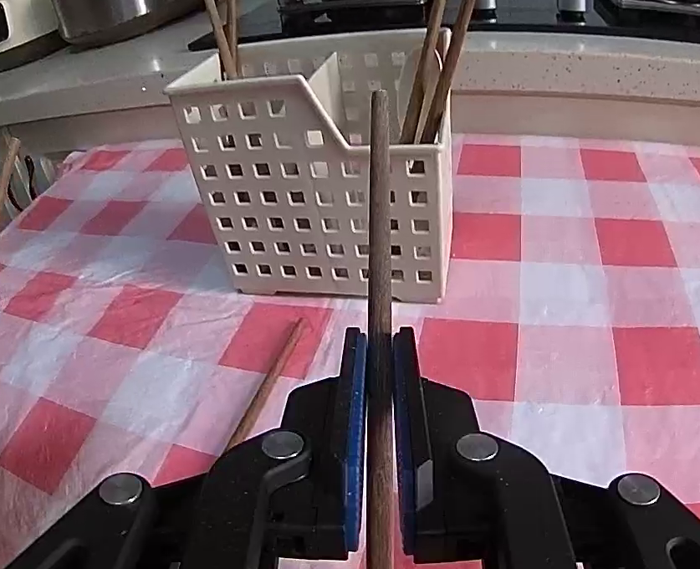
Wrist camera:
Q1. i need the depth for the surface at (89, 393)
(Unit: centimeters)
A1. About 29.3 centimeters

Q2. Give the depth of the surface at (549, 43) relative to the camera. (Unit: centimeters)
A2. About 41.5 centimeters

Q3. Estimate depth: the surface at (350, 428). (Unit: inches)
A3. About 3.5 inches

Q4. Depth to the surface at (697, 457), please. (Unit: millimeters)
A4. About 201 millimeters

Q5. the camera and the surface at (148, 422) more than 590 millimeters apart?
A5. No

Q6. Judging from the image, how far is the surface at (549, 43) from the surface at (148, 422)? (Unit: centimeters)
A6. About 44.6 centimeters

